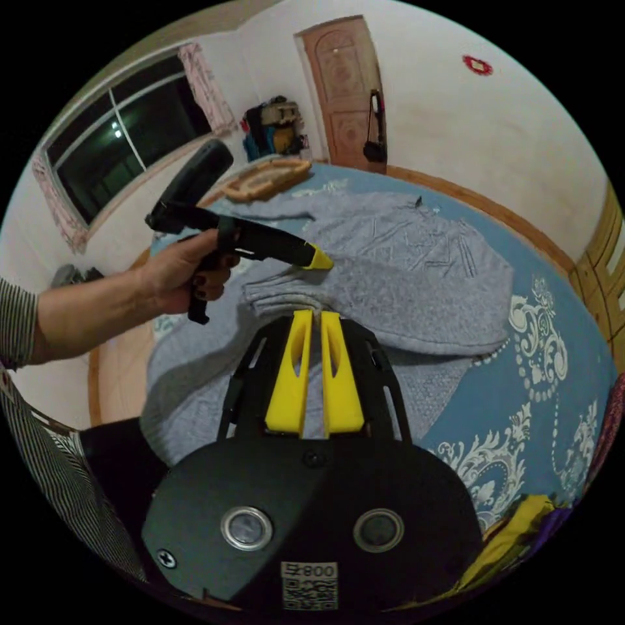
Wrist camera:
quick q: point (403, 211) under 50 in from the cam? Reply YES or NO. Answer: YES.
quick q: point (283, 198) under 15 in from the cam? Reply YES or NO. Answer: NO.
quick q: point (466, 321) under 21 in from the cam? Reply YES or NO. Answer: YES.
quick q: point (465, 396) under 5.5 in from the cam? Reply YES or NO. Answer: NO.
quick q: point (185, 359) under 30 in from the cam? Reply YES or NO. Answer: YES.
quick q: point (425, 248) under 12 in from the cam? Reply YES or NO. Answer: NO.
